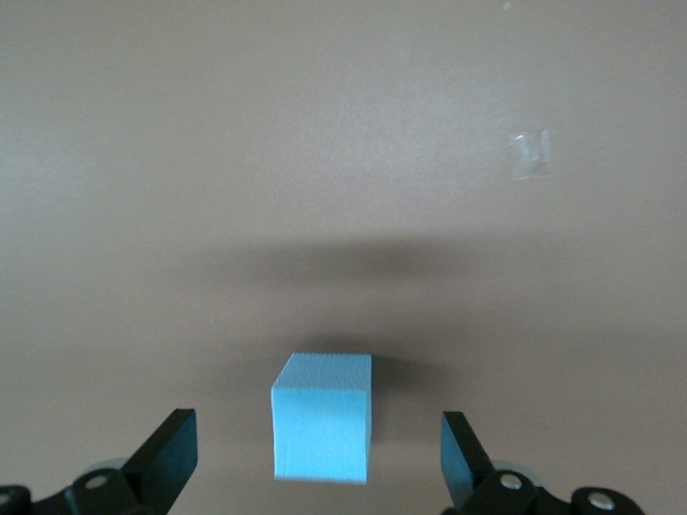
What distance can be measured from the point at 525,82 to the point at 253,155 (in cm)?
18.1

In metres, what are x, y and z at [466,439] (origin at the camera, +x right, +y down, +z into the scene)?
(0.037, 0.055, 0.127)

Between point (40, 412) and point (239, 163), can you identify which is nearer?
point (239, 163)

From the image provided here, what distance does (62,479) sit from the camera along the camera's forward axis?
1.169 ft

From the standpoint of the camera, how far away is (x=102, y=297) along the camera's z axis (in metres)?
0.318

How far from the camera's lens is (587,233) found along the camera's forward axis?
272 millimetres

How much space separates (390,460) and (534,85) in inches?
11.17

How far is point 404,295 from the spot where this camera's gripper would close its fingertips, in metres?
0.144

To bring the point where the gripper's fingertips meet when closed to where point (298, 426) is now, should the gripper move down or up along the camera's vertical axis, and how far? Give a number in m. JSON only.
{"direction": "down", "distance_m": 0.037}

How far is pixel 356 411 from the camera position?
0.245m

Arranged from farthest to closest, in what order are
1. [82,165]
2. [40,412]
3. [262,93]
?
[40,412]
[82,165]
[262,93]

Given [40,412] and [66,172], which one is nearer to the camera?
[66,172]

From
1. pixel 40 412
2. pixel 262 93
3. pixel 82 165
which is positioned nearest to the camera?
pixel 262 93

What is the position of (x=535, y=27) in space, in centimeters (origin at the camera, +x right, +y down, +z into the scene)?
(11.5, -14.3, 25.1)

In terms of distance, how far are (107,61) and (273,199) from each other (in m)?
0.146

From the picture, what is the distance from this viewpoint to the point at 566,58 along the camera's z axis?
253 mm

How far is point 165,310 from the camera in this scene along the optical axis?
31.4cm

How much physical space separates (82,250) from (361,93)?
0.774 feet

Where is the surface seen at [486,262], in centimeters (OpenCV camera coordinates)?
(9.5, 0.0, 28.3)

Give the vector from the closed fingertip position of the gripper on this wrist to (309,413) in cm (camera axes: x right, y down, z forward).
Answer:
(-1.2, 2.8, 8.4)

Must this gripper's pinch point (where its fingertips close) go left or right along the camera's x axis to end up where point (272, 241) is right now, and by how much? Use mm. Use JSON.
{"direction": "left", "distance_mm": 43}

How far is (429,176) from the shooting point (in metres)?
0.275

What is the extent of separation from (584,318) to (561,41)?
0.179m

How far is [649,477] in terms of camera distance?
301 mm

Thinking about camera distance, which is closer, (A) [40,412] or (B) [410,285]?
(B) [410,285]

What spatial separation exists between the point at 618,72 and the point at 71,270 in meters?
0.402

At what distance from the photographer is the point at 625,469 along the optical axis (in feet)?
0.988
